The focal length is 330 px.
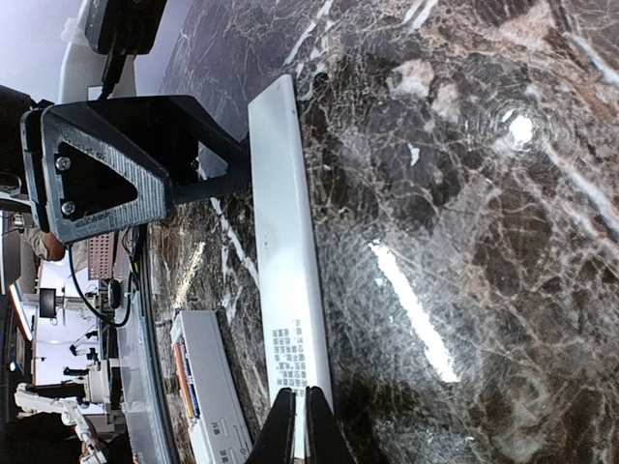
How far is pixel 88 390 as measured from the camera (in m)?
0.831

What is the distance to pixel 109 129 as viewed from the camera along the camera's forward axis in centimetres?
11.5

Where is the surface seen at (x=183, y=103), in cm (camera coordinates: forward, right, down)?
(16.6, -6.4, -7.1)

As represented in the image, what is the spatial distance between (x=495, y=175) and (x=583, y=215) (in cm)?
2.1

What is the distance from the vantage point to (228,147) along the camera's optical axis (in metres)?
0.150

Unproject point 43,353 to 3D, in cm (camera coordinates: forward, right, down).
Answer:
(256.1, -266.5, 124.6)

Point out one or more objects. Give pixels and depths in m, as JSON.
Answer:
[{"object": "battery", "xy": [181, 371], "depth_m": 0.160}]

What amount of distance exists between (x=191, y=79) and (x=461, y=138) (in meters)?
0.304

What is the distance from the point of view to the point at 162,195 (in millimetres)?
108

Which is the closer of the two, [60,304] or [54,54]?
[54,54]

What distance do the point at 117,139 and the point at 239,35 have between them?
136 millimetres

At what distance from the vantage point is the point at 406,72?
0.273 ft

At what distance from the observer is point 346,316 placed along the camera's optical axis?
9.6 centimetres

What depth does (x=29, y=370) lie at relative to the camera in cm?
246.3

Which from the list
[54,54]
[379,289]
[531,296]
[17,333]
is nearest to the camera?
[531,296]

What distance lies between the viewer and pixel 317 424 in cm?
7.1

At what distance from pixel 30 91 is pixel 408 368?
0.708 meters
